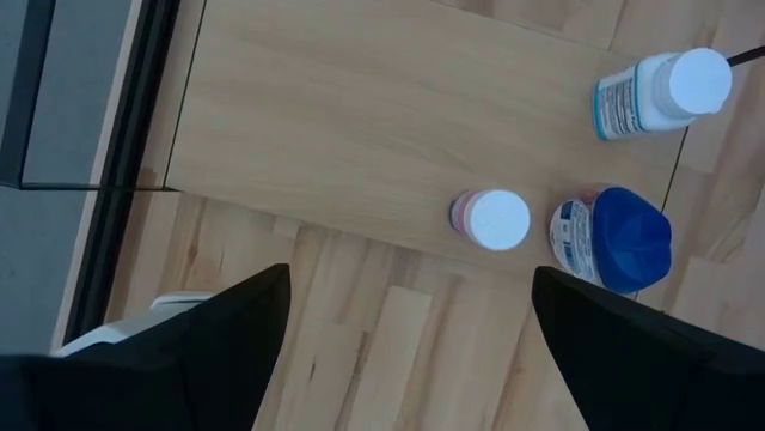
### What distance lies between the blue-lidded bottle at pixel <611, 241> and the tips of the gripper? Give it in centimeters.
17.9

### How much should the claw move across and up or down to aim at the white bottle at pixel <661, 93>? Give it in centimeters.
16.2 to the right, 4.7 up

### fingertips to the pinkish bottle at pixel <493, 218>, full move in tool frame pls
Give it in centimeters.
5.6 to the right, 2.6 down, 12.9 forward

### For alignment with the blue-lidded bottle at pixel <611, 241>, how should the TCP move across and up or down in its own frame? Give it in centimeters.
12.8 to the right, 3.8 down

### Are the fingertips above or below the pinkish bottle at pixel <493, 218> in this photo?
below

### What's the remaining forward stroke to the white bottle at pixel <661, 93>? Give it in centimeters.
15.5

